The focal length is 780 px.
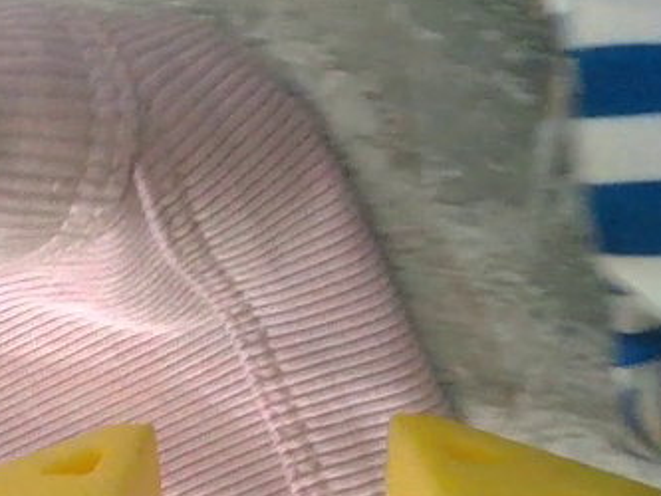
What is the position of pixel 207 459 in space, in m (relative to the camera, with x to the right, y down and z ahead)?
(-0.018, 0.030, 0.115)

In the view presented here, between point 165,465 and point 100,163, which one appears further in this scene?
point 165,465

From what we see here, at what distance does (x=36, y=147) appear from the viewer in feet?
0.29

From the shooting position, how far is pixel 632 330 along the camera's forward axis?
10.0 centimetres

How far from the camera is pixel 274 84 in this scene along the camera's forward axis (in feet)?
0.33

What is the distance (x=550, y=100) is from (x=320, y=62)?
1.15 inches

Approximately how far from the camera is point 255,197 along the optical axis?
100mm

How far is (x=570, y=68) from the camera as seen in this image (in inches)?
3.71

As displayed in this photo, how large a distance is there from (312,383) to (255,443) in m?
0.01

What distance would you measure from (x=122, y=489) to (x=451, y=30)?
6.5cm

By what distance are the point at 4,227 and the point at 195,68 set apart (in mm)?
31

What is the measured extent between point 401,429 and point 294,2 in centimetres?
5.4

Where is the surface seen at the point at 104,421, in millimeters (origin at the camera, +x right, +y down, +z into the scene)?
(-34, 26, 117)

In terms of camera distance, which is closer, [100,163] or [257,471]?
[100,163]

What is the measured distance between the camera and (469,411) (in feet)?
0.36

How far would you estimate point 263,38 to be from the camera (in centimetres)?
10.0

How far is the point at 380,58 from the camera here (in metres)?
0.10

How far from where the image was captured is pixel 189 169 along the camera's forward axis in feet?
0.32

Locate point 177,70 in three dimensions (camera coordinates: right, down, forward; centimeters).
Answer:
(-2.0, -2.3, 9.7)

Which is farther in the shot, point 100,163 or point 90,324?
point 90,324
